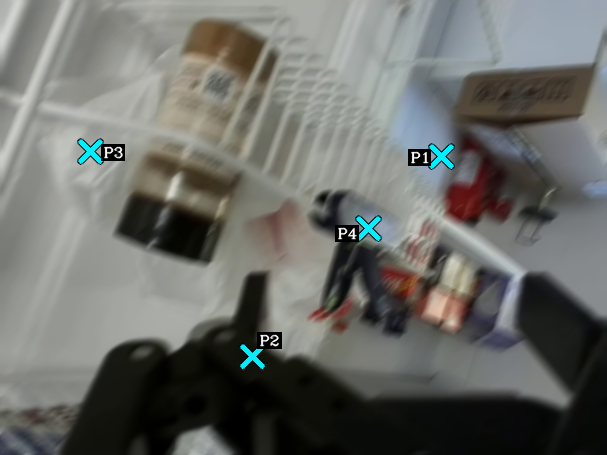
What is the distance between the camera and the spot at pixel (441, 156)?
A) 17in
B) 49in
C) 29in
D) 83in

B

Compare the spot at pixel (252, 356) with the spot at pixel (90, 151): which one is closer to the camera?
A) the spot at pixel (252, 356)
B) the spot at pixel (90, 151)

A

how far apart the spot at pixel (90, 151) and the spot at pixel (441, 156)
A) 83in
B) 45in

B

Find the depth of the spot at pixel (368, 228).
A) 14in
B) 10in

B

